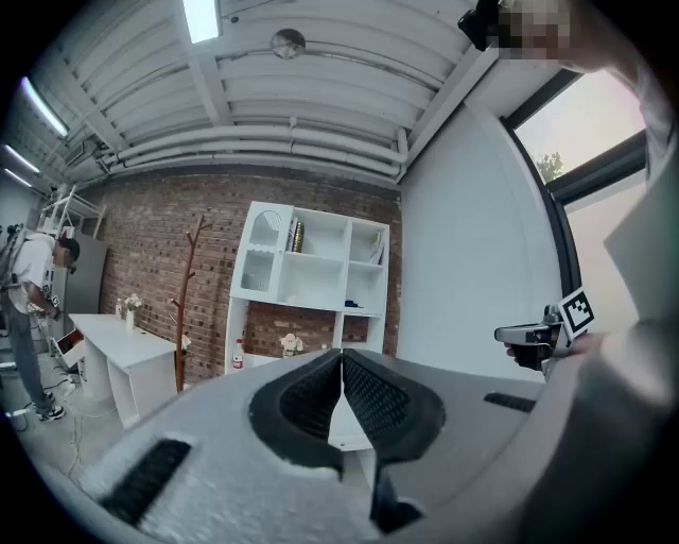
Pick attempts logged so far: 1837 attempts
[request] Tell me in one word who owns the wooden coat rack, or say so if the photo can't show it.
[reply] Unknown
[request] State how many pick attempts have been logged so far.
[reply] 1837 attempts
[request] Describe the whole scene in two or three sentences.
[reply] A wide-angle view shows a room with a brick wall, a white ceiling with exposed pipes, and a white shelf unit beside a wooden coat rack. A person in a cap stands at the left near a white desk with flowers on it, and another person is partly visible at the right. The gripper's dark jaws fill the lower foreground.
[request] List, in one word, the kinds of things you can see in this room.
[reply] Furniture
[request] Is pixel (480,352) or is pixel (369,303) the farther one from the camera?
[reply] Pixel (369,303)
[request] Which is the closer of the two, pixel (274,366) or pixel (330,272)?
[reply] Pixel (274,366)
